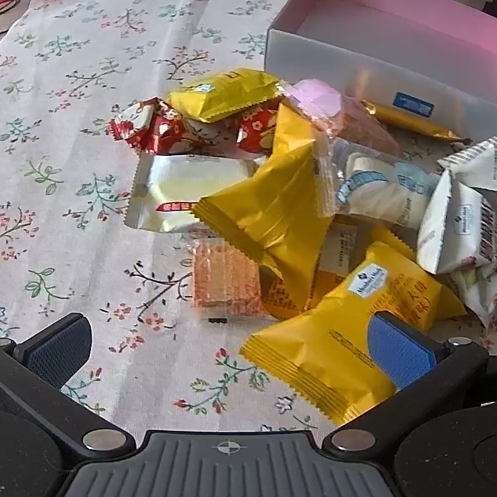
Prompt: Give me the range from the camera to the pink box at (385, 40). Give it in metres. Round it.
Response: 0.39 m from the camera.

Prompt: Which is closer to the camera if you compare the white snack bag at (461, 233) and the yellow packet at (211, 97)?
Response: The white snack bag, I think.

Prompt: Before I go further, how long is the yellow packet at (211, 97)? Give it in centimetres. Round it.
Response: 7 cm end to end.

